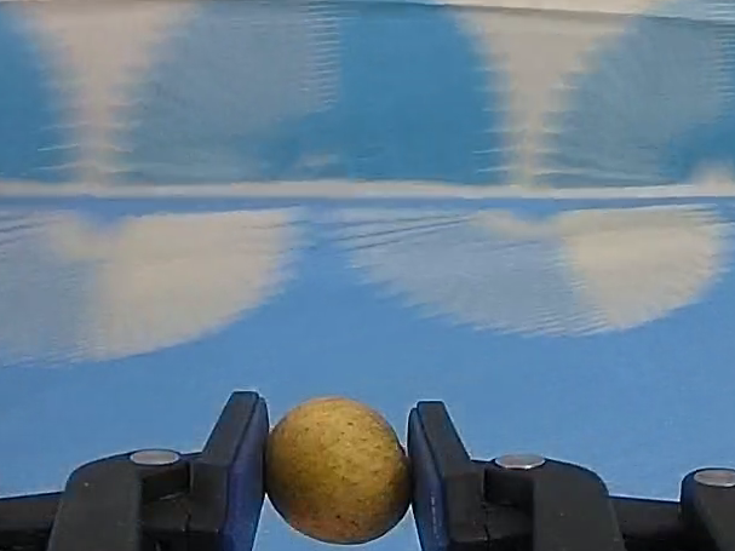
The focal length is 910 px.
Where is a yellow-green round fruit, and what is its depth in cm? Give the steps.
Pixel: (337, 464)
Edge pixels: (337, 397), (337, 543)
Apparent size = 543 - 397 = 146 px
Physical size: about 2.2 cm
Distance = focal length * physical size / apparent size = 910 * 2.2 / 146 = 13.7 cm
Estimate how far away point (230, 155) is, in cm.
63.0
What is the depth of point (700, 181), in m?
0.653
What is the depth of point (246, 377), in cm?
50.8
